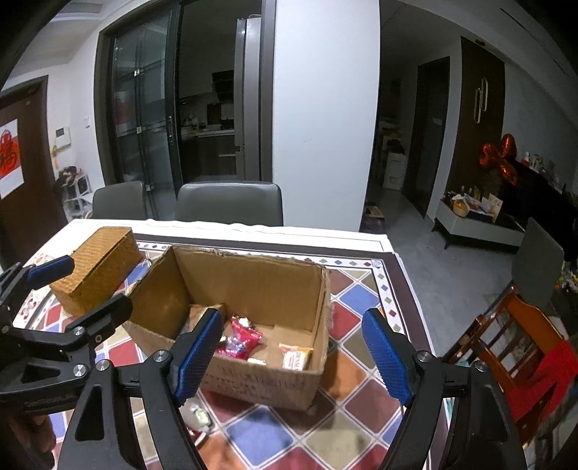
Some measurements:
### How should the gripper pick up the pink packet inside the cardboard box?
Reach in from above and pinch it gently.

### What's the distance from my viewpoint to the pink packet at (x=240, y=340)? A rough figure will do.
31 centimetres.

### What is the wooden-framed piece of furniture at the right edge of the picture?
A chair

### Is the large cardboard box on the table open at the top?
Yes, the large cardboard box is open at the top.

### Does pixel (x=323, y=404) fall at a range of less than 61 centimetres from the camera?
Yes.

